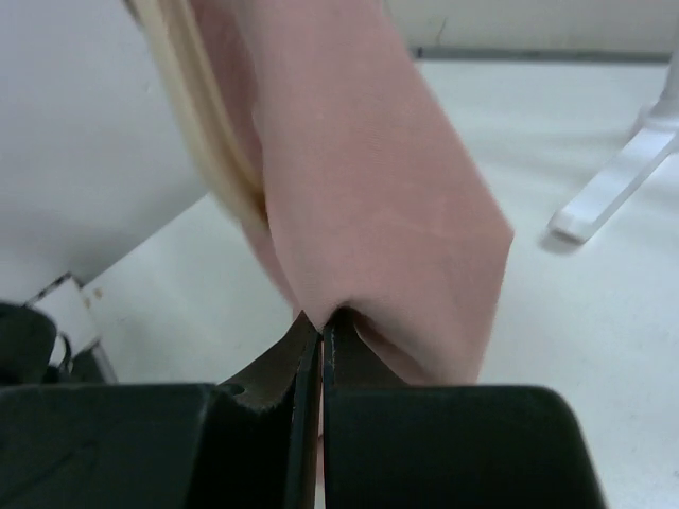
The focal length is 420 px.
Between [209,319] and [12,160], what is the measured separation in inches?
14.98

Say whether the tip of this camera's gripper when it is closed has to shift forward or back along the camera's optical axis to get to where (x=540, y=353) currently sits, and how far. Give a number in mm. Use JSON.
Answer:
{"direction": "forward", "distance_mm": 153}

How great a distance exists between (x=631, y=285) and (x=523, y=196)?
140 mm

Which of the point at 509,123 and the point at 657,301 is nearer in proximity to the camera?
the point at 657,301

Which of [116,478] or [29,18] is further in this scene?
[29,18]

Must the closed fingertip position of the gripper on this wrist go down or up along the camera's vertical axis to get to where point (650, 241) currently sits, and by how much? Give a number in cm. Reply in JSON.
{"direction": "up", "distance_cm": 3.2}

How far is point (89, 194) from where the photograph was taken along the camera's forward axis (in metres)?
0.64

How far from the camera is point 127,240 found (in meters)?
0.70

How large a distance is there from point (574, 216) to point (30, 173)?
68.3cm

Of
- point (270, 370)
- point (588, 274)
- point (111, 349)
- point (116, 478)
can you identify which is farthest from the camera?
point (111, 349)

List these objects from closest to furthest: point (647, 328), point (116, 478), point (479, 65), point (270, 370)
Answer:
point (116, 478)
point (270, 370)
point (647, 328)
point (479, 65)

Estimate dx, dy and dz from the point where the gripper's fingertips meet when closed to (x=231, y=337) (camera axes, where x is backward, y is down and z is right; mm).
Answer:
(-279, 63, -107)

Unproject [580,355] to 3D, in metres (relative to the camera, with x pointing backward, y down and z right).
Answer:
(-0.291, 0.069, 0.168)

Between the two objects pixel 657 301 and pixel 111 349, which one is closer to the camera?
pixel 657 301

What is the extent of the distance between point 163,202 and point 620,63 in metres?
0.70

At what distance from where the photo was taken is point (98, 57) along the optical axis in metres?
0.58

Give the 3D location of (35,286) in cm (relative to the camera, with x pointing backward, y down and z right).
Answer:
(-64.9, 4.6, -47.9)

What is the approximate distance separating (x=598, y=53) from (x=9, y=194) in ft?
2.76

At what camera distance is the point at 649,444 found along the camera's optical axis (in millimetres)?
242

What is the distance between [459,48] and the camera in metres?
0.77

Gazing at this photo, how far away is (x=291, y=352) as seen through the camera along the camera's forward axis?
9.6 centimetres

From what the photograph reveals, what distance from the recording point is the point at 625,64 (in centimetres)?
52.1

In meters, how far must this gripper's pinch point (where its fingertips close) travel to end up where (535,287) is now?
0.25

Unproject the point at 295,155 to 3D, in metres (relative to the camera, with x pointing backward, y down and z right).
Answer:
(-0.118, -0.029, -0.013)

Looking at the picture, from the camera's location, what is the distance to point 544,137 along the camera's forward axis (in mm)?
475

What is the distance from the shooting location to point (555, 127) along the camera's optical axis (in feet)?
1.58

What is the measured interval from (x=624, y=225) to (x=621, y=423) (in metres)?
0.18
